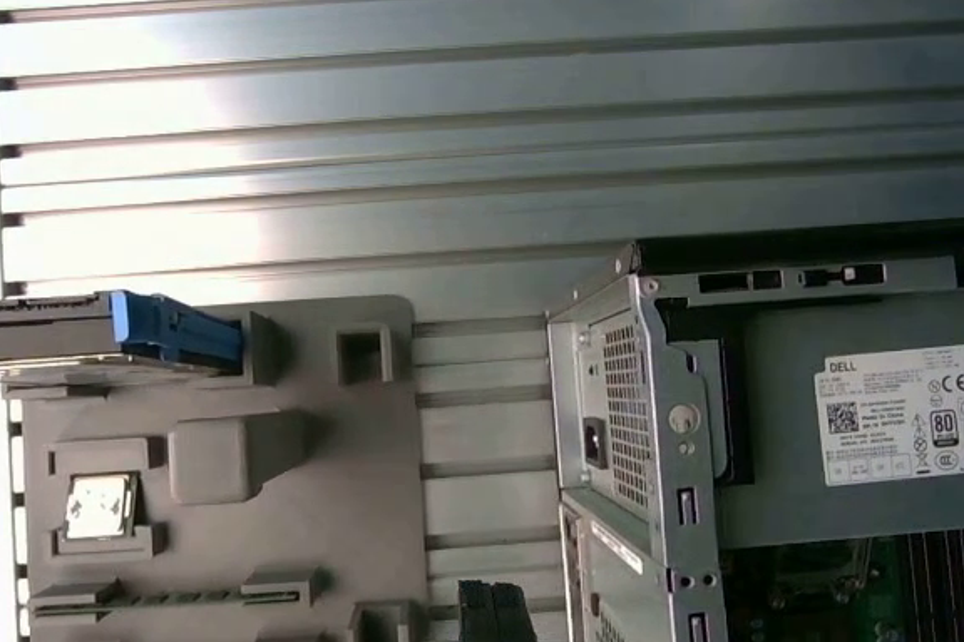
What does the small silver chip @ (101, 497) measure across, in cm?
about 3.5 cm
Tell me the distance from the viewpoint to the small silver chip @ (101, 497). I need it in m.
about 0.356 m
